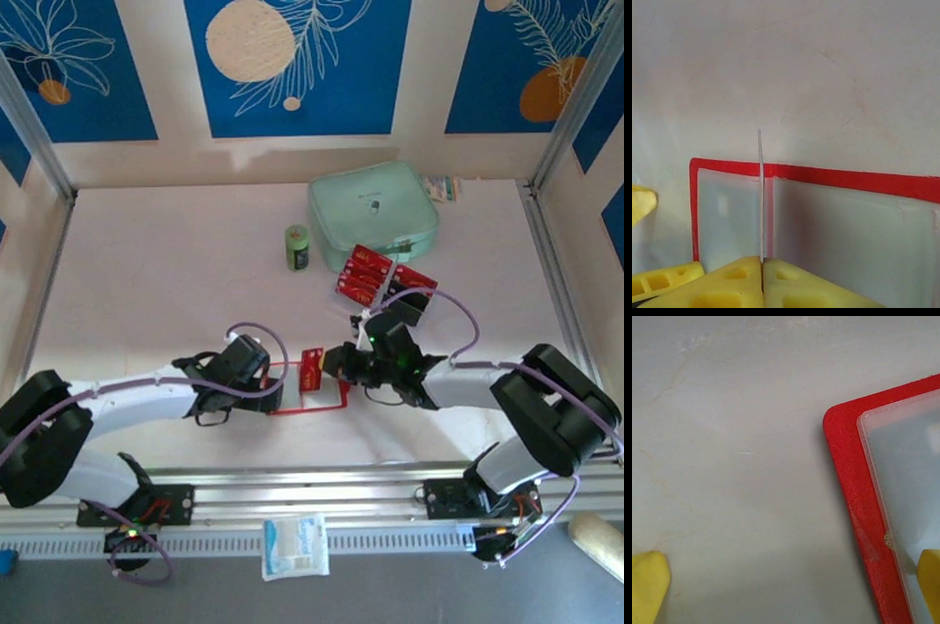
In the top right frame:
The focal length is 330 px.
Prompt: From the camera's point of view, is the spot at pixel (772, 299) or the spot at pixel (919, 221) farther away? Tell me briefly.
Response: It would be the spot at pixel (919, 221).

Prompt: Tell me the distance between the camera and the spot at pixel (751, 211). Tell me briefly.
Response: 165 millimeters, roughly.

Prompt: Along the viewing direction, how far away is the spot at pixel (840, 27)? Tell me briefly.
Response: Approximately 126 millimeters.

